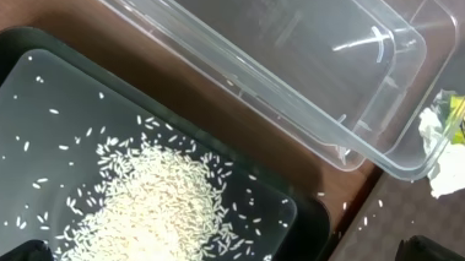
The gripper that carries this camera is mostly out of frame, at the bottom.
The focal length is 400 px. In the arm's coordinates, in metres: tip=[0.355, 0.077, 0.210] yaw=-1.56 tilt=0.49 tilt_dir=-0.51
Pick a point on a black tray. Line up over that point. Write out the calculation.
Black tray: pixel (32, 76)
Where the gripper would land: (147, 154)
Error right in the picture ≈ -0.080 m
Error up in the picture ≈ 0.056 m
Picture right, in the arm's axes = (cos(yaw), sin(yaw)) = (cos(-1.56), sin(-1.56)) = (0.011, -1.000)
Picture up, in the arm's axes = (-sin(yaw), cos(yaw)) = (1.000, 0.011)
Move = error right × picture right + error up × picture up = -0.080 × (0.011, -1.000) + 0.056 × (1.000, 0.011) = (0.055, 0.081) m
New position = tip + move = (0.355, 0.077) + (0.055, 0.081) = (0.410, 0.158) m
Length of the move = √(0.055² + 0.081²) = 0.098 m
Lined up to begin with (within 0.02 m)? 0.098 ≥ 0.02, so no
